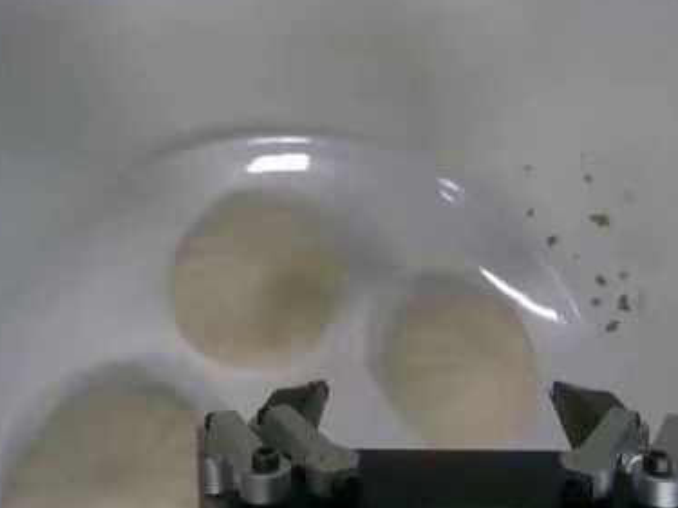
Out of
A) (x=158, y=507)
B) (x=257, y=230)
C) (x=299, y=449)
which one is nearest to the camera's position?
(x=299, y=449)

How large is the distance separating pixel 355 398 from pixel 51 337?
141 millimetres

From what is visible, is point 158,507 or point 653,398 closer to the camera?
point 158,507

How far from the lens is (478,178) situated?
328mm

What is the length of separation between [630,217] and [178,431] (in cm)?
28.6

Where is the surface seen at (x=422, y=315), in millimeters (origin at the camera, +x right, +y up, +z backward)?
(45, -33, -314)

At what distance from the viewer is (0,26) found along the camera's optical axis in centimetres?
32.3

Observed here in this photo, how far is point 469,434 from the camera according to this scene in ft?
0.99

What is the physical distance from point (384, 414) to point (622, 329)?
154 millimetres

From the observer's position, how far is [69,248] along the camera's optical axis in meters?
0.28

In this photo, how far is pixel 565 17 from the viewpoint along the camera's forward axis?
0.38m

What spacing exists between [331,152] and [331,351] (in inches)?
4.17

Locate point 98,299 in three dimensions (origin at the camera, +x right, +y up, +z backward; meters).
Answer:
(-0.109, -0.021, -0.287)

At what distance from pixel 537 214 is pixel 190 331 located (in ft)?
0.67

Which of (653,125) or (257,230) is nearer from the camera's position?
(257,230)

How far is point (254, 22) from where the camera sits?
0.35 metres

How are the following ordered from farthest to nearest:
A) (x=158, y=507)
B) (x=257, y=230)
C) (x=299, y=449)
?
(x=257, y=230) → (x=158, y=507) → (x=299, y=449)

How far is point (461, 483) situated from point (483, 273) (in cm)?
18.6

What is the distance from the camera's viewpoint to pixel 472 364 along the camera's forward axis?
0.31 meters

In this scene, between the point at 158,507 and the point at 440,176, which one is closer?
the point at 158,507

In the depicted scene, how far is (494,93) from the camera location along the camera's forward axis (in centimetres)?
36.1

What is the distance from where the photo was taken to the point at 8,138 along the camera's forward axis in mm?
309

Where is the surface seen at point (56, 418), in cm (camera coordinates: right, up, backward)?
(-12.2, -7.2, -27.5)
